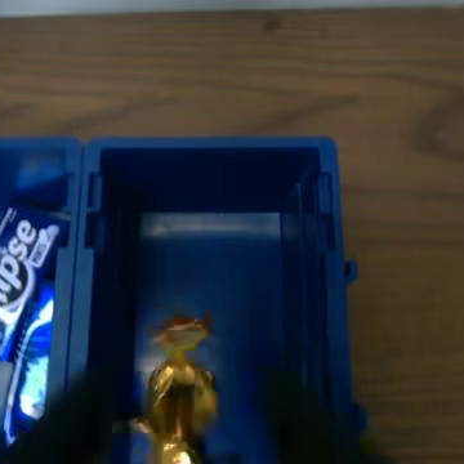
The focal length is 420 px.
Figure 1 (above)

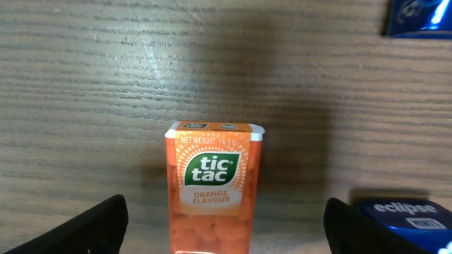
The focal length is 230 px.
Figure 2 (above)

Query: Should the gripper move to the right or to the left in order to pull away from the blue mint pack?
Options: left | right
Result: left
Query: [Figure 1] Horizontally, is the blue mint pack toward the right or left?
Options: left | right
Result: left
